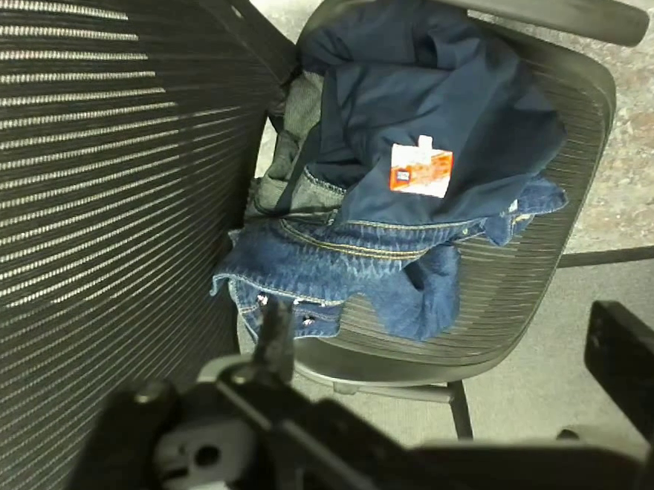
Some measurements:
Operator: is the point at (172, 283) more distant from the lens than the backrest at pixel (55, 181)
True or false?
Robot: true
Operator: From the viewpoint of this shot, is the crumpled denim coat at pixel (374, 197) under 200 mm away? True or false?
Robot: false
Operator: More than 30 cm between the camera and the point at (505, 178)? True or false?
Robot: true
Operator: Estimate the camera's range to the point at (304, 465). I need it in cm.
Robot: 8.9 cm
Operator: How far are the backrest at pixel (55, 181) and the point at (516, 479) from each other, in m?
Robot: 0.262 m
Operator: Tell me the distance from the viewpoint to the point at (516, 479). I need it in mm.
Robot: 87 mm
